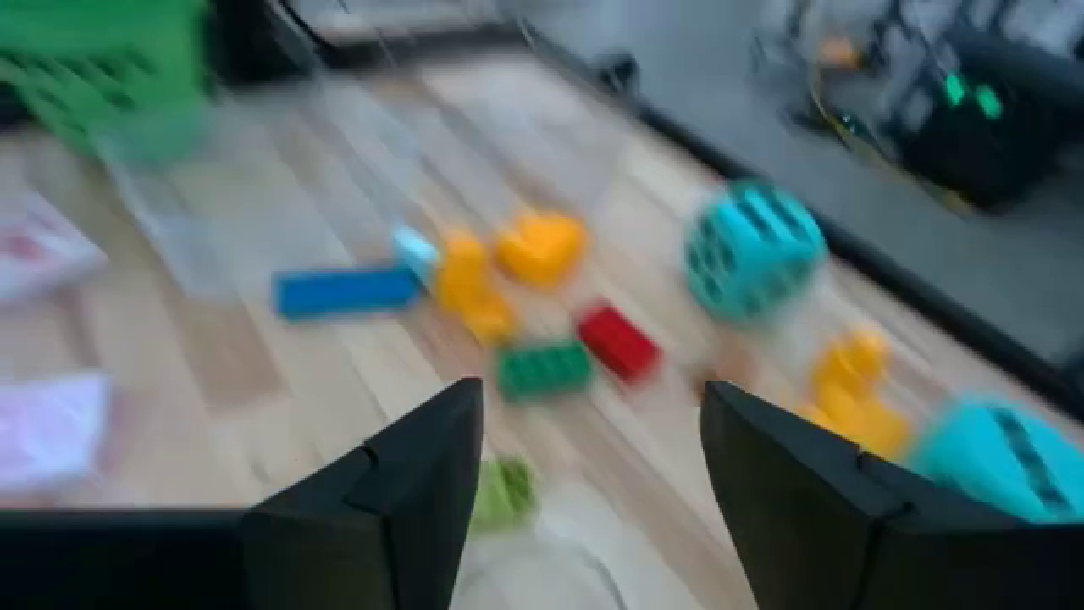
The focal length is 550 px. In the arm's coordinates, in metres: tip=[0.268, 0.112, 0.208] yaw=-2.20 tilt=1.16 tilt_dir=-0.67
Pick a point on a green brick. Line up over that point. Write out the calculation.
Green brick: pixel (544, 370)
Spot straight below the gripper: below the image
Offset right in the image ≈ 0.012 m
Offset up in the image ≈ 0.173 m
Image right, in the arm's axes = (cos(yaw), sin(yaw)) = (cos(-2.20), sin(-2.20)) = (-0.589, -0.808)
Image up, in the arm's axes = (-sin(yaw), cos(yaw)) = (0.808, -0.589)
Move = offset right × image right + offset up × image up = 0.012 × (-0.589, -0.808) + 0.173 × (0.808, -0.589) = (0.133, -0.112) m
Goal = tip + move = (0.268, 0.112) + (0.133, -0.112) = (0.401, 0.000) m
Length of the move = √(0.133² + (-0.112)²) = 0.174 m
Lined up already (within 0.02 m)? 0.174 ≥ 0.02, so no
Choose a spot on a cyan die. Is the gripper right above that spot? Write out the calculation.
Cyan die: pixel (754, 239)
Spot straight below the gripper: below the image
Offset right in the image ≈ 0.164 m
Offset up in the image ≈ 0.265 m
Image right, in the arm's axes = (cos(yaw), sin(yaw)) = (cos(-2.20), sin(-2.20)) = (-0.589, -0.808)
Image up, in the arm's axes = (-sin(yaw), cos(yaw)) = (0.808, -0.589)
Move = offset right × image right + offset up × image up = 0.164 × (-0.589, -0.808) + 0.265 × (0.808, -0.589) = (0.118, -0.289) m
Goal = tip + move = (0.268, 0.112) + (0.118, -0.289) = (0.386, -0.177) m
Length of the move = √(0.118² + (-0.289)²) = 0.312 m
Lined up (within 0.02 m)? 0.312 ≥ 0.02, so no
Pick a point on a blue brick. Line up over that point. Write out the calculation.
Blue brick: pixel (344, 290)
Spot straight below the gripper: below the image
Offset right in the image ≈ -0.138 m
Offset up in the image ≈ 0.235 m
Image right, in the arm's axes = (cos(yaw), sin(yaw)) = (cos(-2.20), sin(-2.20)) = (-0.589, -0.808)
Image up, in the arm's axes = (-sin(yaw), cos(yaw)) = (0.808, -0.589)
Move = offset right × image right + offset up × image up = -0.138 × (-0.589, -0.808) + 0.235 × (0.808, -0.589) = (0.271, -0.027) m
Goal = tip + move = (0.268, 0.112) + (0.271, -0.027) = (0.539, 0.085) m
Length of the move = √(0.271² + (-0.027)²) = 0.272 m
Lined up already (within 0.02 m)? 0.272 ≥ 0.02, so no
